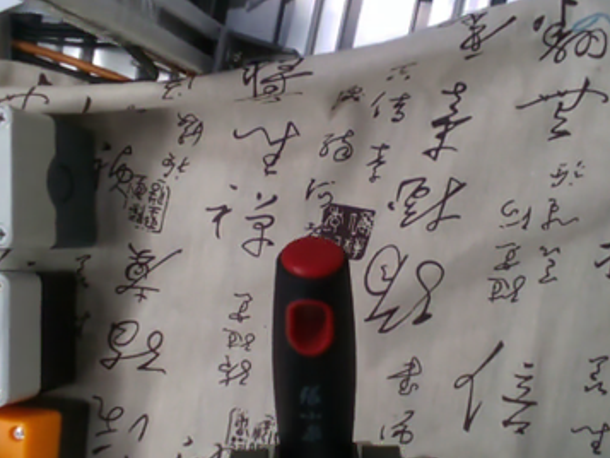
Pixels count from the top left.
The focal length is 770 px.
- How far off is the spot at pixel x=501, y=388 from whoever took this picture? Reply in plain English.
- The spot at pixel x=501, y=388 appears at a camera distance of 41.2cm.
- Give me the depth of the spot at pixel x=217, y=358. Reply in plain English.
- The spot at pixel x=217, y=358 sits 45.4cm from the camera.
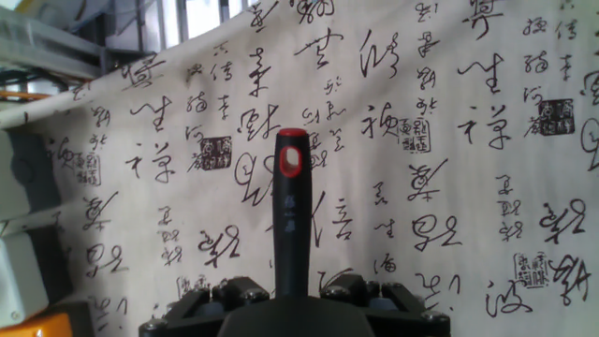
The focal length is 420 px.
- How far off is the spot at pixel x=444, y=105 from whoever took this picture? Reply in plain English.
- The spot at pixel x=444, y=105 appears at a camera distance of 37.8cm.
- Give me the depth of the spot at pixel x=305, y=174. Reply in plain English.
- The spot at pixel x=305, y=174 sits 26.5cm from the camera.
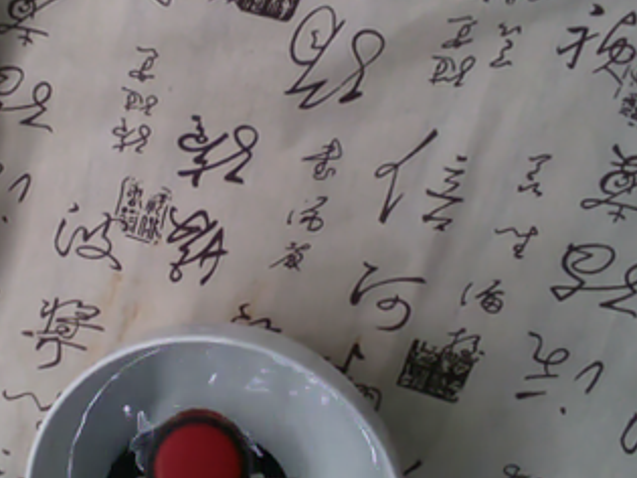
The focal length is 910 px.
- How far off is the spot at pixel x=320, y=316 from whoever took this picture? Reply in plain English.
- The spot at pixel x=320, y=316 appears at a camera distance of 47.8cm.
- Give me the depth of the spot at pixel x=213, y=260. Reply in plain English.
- The spot at pixel x=213, y=260 sits 47.7cm from the camera.
